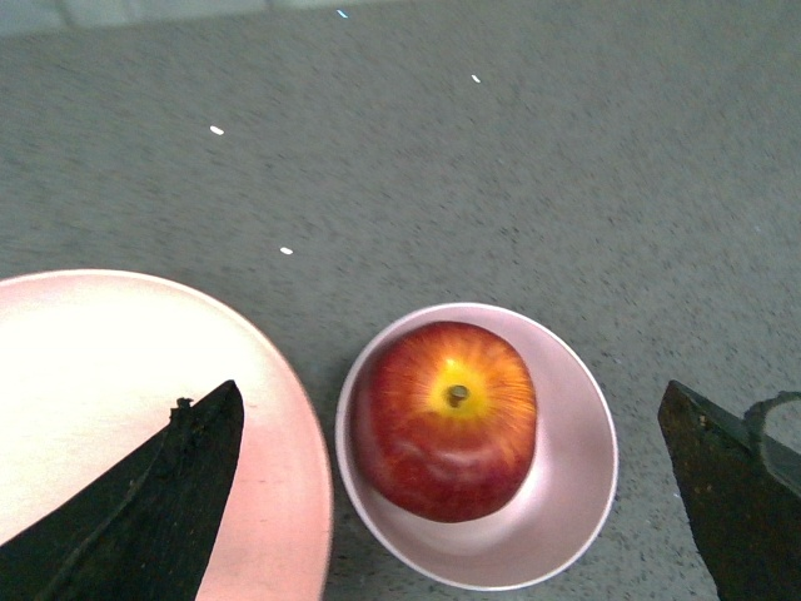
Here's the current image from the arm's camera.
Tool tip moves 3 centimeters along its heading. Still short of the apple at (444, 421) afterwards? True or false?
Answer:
True.
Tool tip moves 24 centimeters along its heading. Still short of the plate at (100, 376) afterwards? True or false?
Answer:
False.
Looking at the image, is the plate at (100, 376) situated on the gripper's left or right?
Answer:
Left.
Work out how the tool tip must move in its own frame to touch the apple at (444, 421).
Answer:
Right by 0.6 centimeters, down by 6.0 centimeters, forward by 5.8 centimeters.
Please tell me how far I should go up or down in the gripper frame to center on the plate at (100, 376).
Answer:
Down by 8.0 centimeters.
